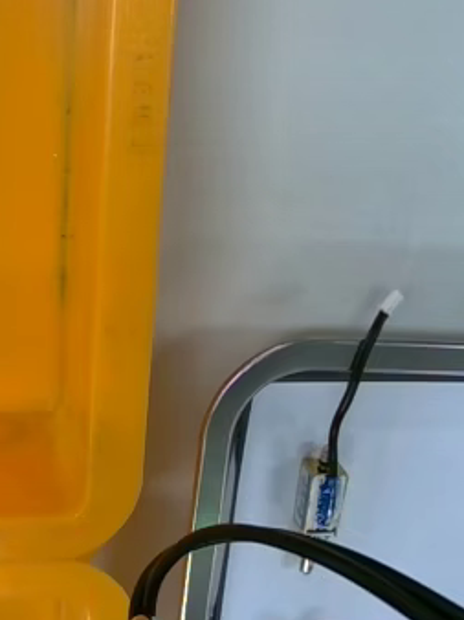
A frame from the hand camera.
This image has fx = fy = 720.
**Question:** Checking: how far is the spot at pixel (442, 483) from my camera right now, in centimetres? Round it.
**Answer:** I'd estimate 32 cm.

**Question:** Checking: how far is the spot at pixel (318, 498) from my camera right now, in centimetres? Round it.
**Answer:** I'd estimate 29 cm.

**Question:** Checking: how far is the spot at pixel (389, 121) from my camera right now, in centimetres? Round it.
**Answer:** I'd estimate 27 cm.

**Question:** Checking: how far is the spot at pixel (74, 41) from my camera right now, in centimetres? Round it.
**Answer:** I'd estimate 23 cm.

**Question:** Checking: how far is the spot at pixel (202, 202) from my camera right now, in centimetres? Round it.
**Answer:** I'd estimate 26 cm.

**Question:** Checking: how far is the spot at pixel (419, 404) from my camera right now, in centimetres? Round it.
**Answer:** I'd estimate 30 cm.

